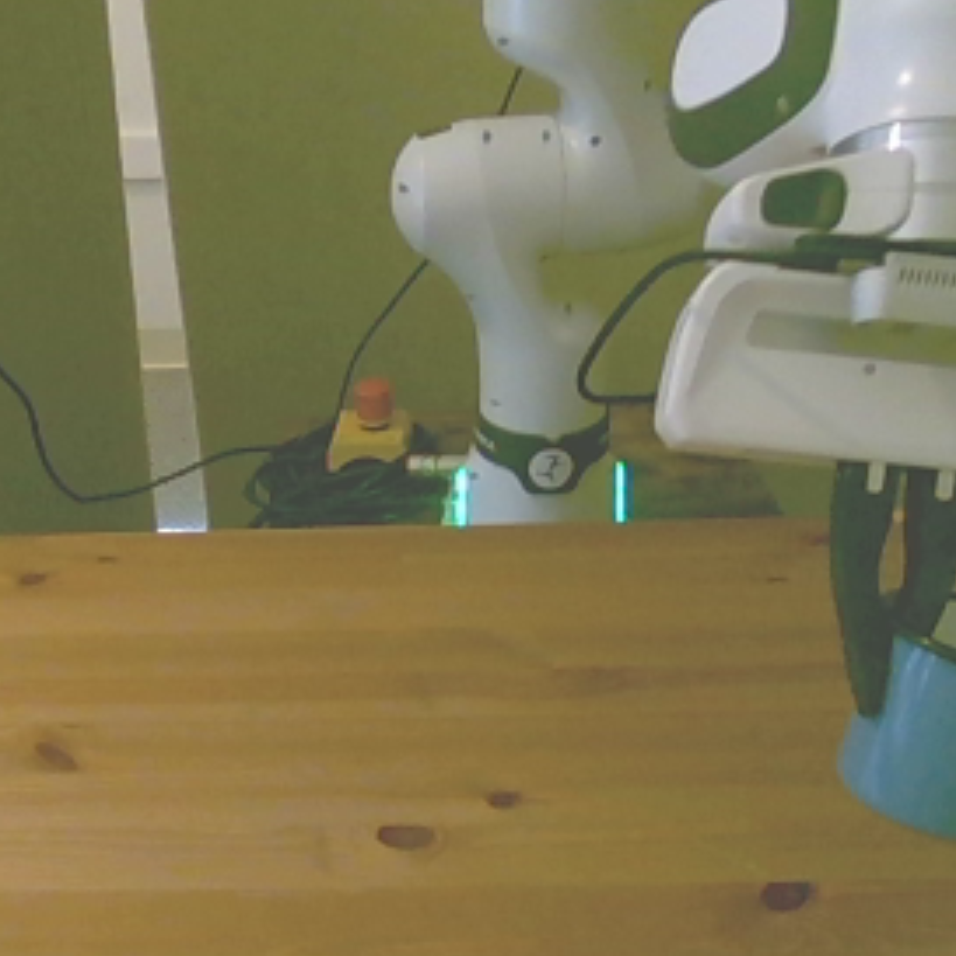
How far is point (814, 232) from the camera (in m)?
0.53
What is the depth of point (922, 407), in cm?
53.9
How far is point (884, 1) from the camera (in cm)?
53.2
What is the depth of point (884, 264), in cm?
54.0
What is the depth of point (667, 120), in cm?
62.9
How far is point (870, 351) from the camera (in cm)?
54.1
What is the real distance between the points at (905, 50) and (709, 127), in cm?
9.2
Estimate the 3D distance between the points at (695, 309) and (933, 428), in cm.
10.4
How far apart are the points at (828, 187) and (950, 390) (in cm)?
9.3
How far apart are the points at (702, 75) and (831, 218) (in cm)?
11.9
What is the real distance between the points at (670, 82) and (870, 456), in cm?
20.4
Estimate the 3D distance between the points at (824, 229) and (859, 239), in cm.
1.4
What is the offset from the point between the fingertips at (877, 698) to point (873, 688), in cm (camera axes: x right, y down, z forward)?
-0.6, -0.5, -1.1
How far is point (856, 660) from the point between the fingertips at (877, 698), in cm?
2.0
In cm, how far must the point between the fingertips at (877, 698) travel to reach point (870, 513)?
7.5
